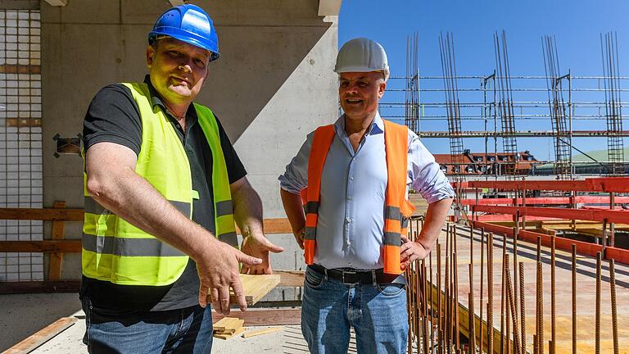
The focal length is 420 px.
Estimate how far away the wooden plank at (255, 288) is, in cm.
164.6
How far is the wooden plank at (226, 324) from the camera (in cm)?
470.1
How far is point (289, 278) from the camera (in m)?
4.059
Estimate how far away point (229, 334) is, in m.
4.473
